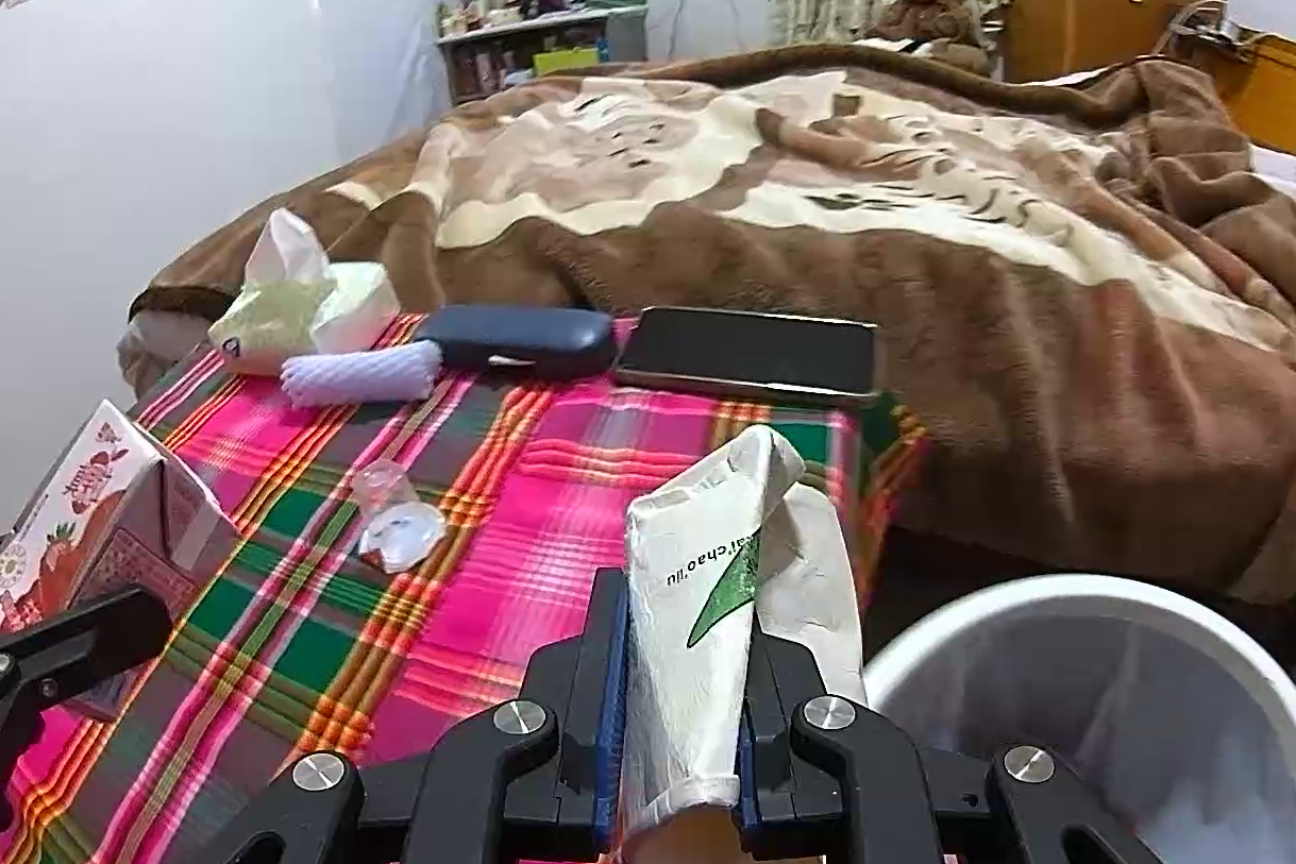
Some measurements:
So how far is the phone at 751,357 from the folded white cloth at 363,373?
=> Around 9.6 inches
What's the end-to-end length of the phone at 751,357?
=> Around 6.1 inches
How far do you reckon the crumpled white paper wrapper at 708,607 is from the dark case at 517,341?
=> Around 13.0 inches
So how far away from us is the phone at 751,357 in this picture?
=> Around 15.2 inches
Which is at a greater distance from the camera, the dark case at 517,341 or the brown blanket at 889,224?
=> The brown blanket
